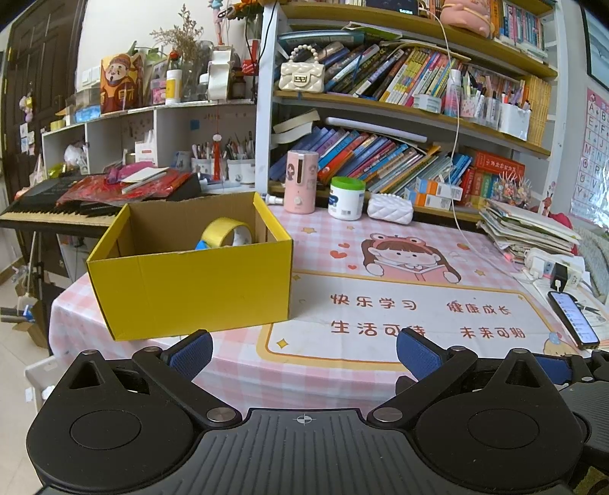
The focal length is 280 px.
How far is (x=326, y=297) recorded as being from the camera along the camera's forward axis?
43.1 cm

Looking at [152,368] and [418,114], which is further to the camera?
[418,114]

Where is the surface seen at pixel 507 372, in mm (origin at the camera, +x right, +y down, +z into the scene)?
(63, 35, 69)

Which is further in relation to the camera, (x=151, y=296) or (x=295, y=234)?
(x=295, y=234)

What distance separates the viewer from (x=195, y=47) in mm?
719

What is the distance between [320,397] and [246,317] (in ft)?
0.44

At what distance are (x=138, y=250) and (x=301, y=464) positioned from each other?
1.680ft

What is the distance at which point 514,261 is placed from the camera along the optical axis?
610 mm

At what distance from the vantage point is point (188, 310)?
1.030 ft

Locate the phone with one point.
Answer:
(575, 318)

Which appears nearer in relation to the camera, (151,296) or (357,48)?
(151,296)

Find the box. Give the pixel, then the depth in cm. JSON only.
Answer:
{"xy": [190, 282], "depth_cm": 29.6}

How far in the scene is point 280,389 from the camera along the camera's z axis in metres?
0.31

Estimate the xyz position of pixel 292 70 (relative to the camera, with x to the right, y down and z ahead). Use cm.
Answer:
(-3.7, -52.9, 65.0)

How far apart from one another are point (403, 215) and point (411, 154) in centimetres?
23.1

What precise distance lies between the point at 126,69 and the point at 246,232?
866mm

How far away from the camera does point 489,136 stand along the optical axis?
740 mm

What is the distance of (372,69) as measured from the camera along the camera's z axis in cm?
68.2

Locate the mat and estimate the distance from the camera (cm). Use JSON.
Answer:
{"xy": [400, 305], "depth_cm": 42.6}

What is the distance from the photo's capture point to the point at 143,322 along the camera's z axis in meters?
0.30
